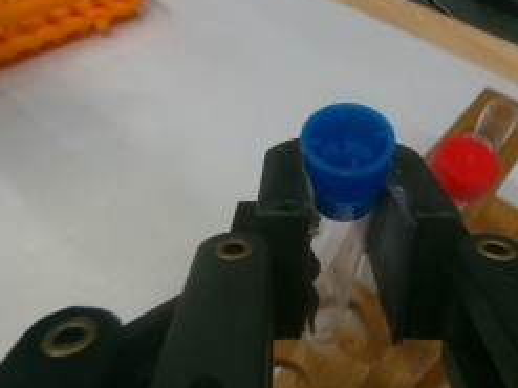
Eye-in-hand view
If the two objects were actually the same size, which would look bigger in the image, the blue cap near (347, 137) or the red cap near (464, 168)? the blue cap
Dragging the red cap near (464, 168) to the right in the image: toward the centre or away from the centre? away from the centre
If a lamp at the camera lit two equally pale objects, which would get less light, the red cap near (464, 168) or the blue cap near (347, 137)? the red cap
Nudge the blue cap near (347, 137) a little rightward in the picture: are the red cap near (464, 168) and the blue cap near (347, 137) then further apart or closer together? closer together
